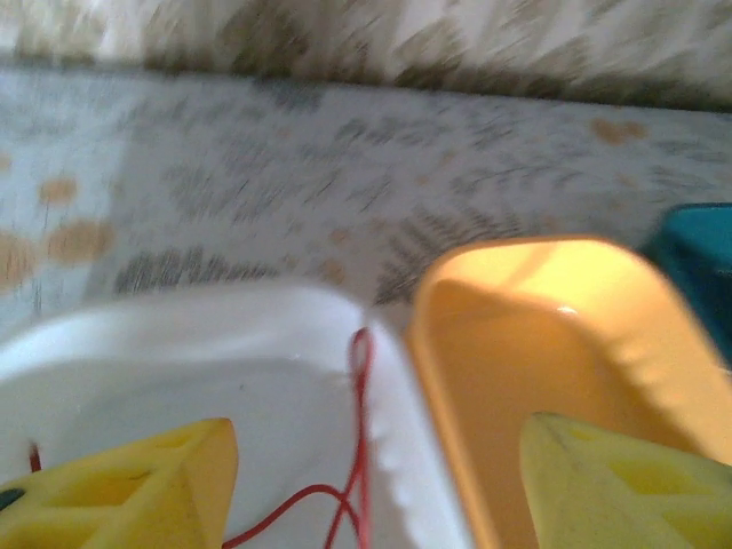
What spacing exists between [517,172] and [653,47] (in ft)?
0.730

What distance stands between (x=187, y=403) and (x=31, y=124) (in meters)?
0.207

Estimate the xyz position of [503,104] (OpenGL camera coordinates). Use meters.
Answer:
(0.126, 0.160, -0.416)

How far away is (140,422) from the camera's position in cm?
20.2

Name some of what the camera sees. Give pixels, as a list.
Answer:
- red cable (360, 378)

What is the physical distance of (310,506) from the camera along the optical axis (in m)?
0.204

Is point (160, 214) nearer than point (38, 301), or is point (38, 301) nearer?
point (38, 301)

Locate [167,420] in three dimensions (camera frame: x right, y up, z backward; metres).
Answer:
(-0.094, -0.067, -0.206)

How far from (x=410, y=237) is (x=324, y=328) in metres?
0.118

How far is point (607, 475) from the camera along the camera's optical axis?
6.6 cm

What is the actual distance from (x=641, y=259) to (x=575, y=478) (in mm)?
226

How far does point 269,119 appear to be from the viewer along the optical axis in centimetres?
32.8

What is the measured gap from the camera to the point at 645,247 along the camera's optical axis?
281 millimetres

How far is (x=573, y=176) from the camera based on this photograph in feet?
1.272

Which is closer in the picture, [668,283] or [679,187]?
[668,283]

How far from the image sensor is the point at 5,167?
0.832 ft

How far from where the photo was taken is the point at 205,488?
79 millimetres

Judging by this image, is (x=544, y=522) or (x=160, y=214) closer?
(x=544, y=522)
